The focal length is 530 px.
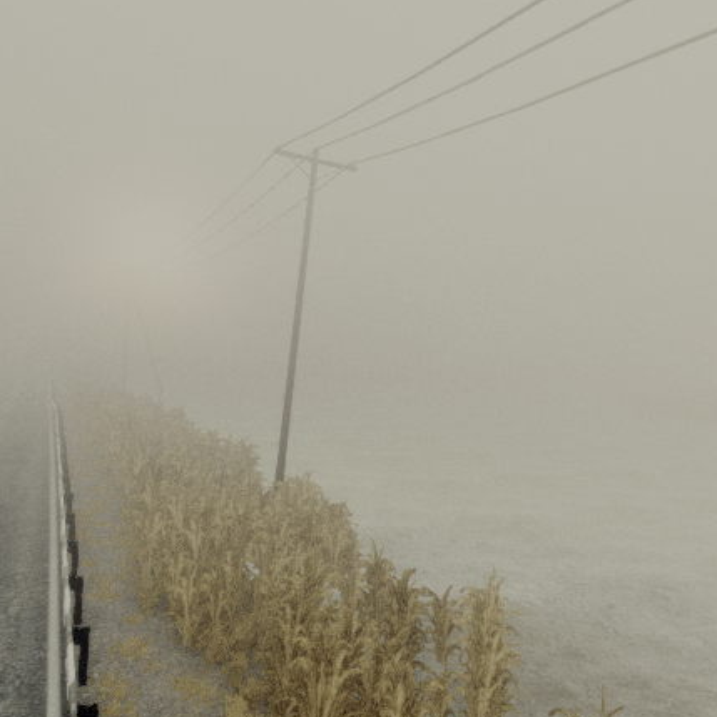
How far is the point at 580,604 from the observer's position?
13.3 m

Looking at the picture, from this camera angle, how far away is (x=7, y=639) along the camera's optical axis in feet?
31.2

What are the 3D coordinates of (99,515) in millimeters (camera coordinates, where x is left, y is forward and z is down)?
(8130, 16644, 4906)

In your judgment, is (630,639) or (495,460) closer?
(630,639)

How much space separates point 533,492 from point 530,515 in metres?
3.97

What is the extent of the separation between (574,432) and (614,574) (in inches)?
1114

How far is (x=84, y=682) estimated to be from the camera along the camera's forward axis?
8.71m

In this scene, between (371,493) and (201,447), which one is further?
(201,447)

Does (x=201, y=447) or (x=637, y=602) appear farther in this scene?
(x=201, y=447)

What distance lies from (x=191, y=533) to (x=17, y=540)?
18.2ft

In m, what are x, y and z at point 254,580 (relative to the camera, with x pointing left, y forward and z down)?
(2.23, 11.50, 4.69)

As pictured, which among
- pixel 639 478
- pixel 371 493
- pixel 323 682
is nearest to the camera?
pixel 323 682

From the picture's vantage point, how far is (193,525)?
11981 mm

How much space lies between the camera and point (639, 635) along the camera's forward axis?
12.0 metres

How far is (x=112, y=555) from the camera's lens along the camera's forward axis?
1376cm

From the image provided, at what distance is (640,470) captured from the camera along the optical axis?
30.2 metres

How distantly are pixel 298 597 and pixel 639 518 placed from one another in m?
17.1

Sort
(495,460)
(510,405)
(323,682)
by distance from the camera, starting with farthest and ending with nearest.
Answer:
(510,405) > (495,460) > (323,682)

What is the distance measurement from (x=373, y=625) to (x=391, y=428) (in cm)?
3287
